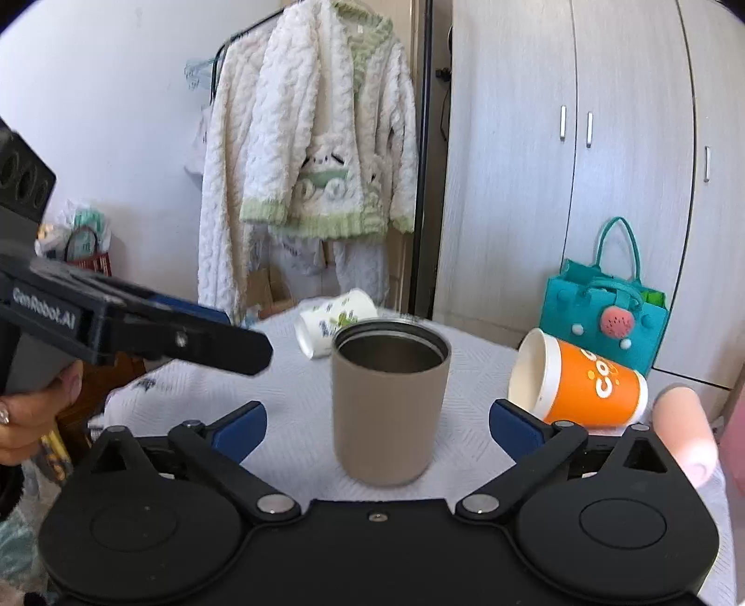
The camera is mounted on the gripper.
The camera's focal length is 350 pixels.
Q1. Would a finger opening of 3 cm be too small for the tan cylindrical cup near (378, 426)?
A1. yes

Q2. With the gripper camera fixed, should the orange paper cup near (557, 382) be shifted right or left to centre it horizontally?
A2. left

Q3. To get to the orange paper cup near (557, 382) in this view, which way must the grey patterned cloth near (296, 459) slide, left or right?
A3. right

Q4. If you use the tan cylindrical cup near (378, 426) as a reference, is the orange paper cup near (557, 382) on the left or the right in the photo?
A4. right

